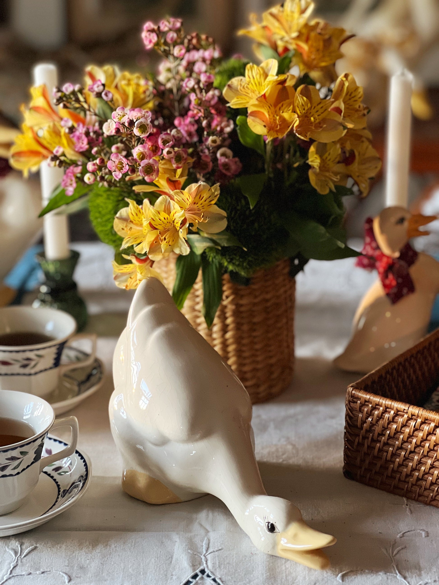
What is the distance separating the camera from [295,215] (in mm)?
659

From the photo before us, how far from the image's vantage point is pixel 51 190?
0.85 meters

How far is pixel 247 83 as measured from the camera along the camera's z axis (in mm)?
578

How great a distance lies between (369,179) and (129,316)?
0.30m

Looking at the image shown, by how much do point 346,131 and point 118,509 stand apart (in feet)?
1.37

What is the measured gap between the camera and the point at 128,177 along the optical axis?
598mm

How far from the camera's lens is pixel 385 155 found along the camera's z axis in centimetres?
278

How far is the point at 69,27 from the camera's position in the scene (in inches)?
114

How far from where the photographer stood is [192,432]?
0.51m

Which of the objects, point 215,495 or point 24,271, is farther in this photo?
point 24,271

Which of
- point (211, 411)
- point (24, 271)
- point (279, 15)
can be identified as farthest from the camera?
point (24, 271)

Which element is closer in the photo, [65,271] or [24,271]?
[65,271]

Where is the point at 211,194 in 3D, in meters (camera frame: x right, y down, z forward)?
(-0.01, -0.08, 0.54)

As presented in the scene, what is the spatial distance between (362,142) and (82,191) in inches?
11.9

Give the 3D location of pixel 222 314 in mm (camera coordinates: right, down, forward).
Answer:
(3, 24, 699)

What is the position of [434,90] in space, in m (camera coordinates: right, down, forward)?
(1.09, -1.03, 3.24)

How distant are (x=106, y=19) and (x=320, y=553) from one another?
2824 mm

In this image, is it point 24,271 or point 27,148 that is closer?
point 27,148

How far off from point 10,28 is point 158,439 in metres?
2.82

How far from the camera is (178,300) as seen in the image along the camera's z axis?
64 centimetres

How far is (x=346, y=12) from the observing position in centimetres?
290

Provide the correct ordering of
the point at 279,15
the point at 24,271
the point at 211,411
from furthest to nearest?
1. the point at 24,271
2. the point at 279,15
3. the point at 211,411

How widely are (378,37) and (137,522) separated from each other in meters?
2.09
